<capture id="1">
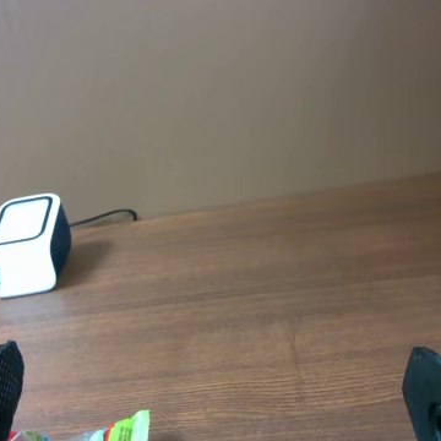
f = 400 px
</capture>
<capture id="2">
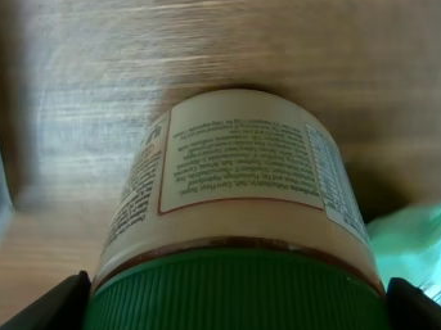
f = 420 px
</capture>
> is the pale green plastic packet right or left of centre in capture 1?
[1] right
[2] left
[2] left
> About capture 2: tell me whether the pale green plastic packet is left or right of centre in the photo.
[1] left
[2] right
[2] right
